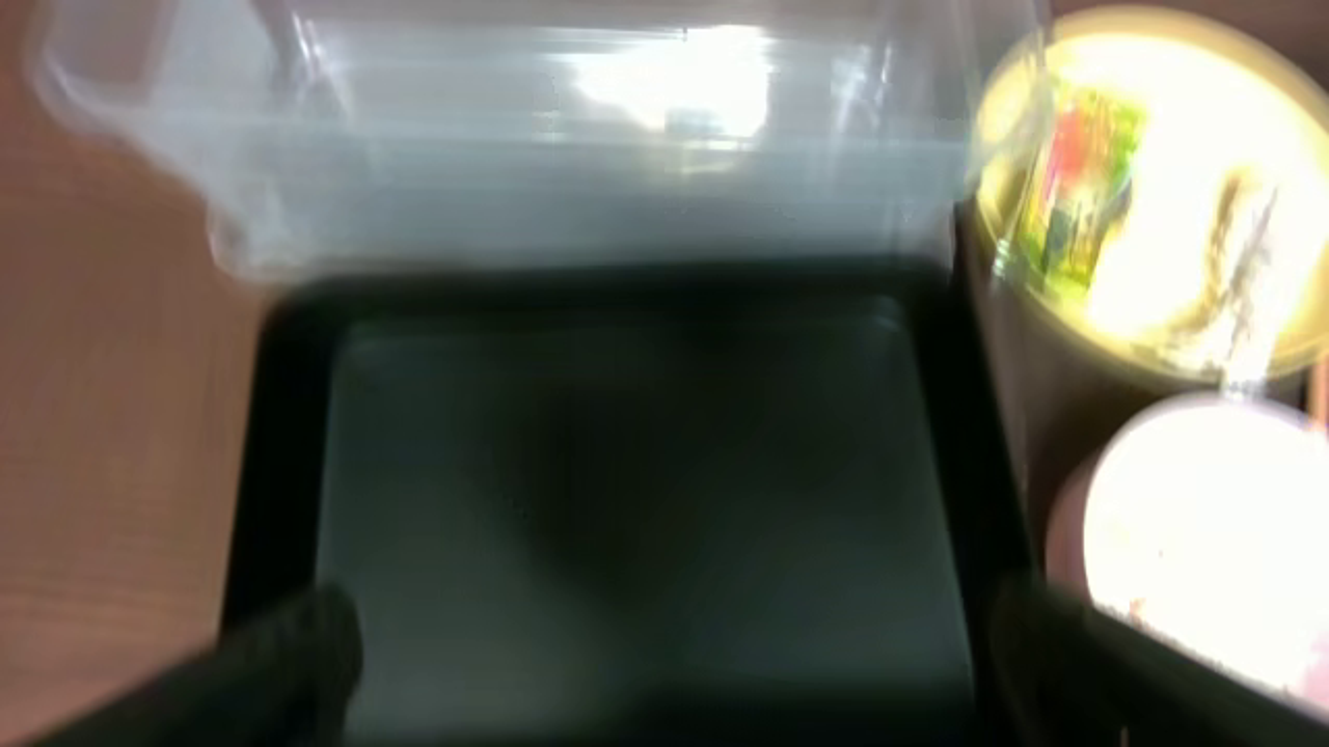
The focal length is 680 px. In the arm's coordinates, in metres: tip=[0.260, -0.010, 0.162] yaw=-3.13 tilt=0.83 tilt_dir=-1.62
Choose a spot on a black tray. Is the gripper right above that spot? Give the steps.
Black tray: at (638, 480)
Where the gripper would land: (634, 626)
Offset right in the picture ≈ 0.000 m
Offset up in the picture ≈ 0.055 m
Picture right, in the arm's axes = (cos(yaw), sin(yaw)) = (cos(-3.13), sin(-3.13)) = (-1.000, -0.012)
Picture up, in the arm's axes = (-sin(yaw), cos(yaw)) = (0.012, -1.000)
Move = offset right · picture right + offset up · picture up = 0.000 · (-1.000, -0.012) + 0.055 · (0.012, -1.000) = (0.001, -0.055) m
New position = tip + move = (0.260, -0.010) + (0.001, -0.055) = (0.261, -0.065) m
Length of the move = √(0.001² + (-0.055)²) = 0.055 m
Lined up (within 0.02 m)? 0.055 ≥ 0.02, so no
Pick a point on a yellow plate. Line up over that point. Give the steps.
Yellow plate: at (1238, 111)
Where the gripper would land: (634, 626)
Offset right in the picture ≈ 0.291 m
Offset up in the picture ≈ 0.240 m
Picture right, in the arm's axes = (cos(yaw), sin(yaw)) = (cos(-3.13), sin(-3.13)) = (-1.000, -0.012)
Picture up, in the arm's axes = (-sin(yaw), cos(yaw)) = (0.012, -1.000)
Move = offset right · picture right + offset up · picture up = 0.291 · (-1.000, -0.012) + 0.240 · (0.012, -1.000) = (-0.288, -0.243) m
New position = tip + move = (0.260, -0.010) + (-0.288, -0.243) = (-0.028, -0.253) m
Length of the move = √((-0.288)² + (-0.243)²) = 0.377 m
Lined up before the move (within 0.02 m)? 0.377 ≥ 0.02, so no
